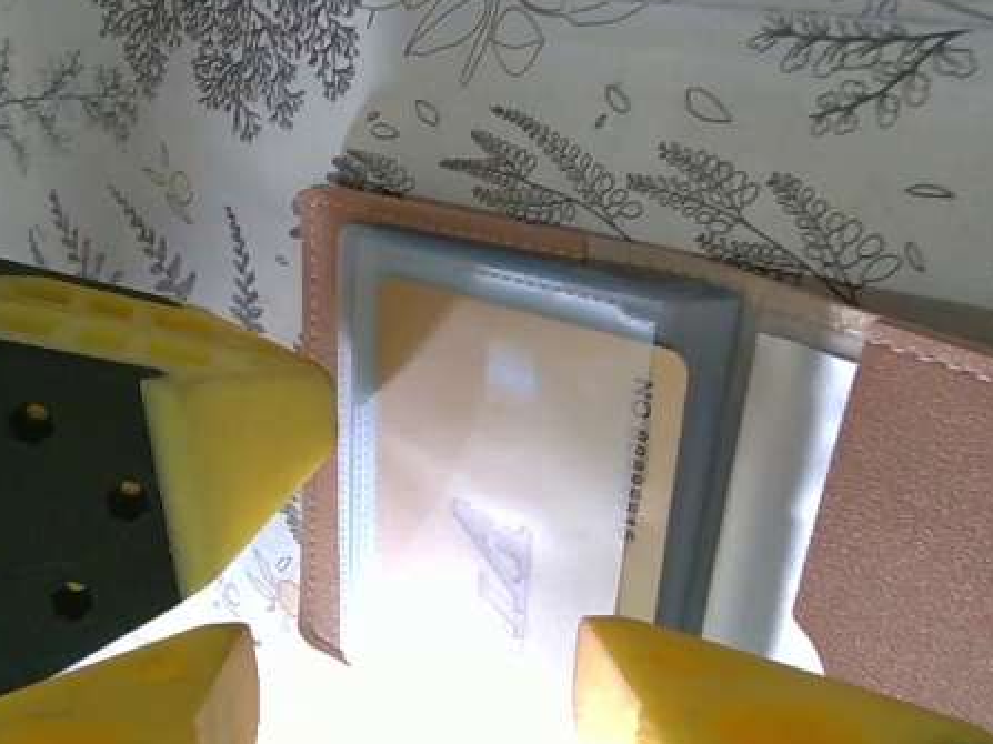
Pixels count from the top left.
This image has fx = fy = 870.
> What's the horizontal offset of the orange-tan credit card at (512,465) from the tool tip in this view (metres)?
0.016 to the right
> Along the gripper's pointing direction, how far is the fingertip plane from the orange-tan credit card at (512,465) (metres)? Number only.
0.044
